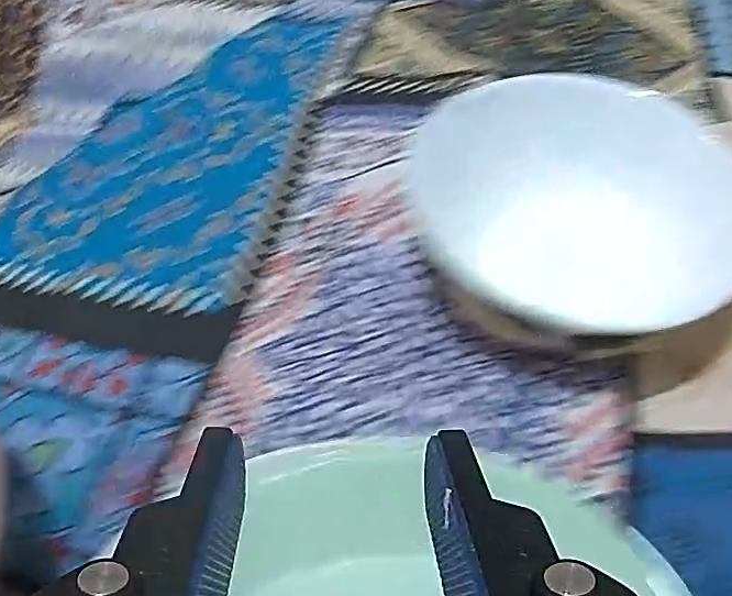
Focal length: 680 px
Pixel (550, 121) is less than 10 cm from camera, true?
no

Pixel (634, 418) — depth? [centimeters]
22.6 cm

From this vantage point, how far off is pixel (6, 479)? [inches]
10.0 in

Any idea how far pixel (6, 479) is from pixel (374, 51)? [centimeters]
32.6 cm

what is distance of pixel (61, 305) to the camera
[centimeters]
31.7 cm

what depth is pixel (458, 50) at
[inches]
16.2 in

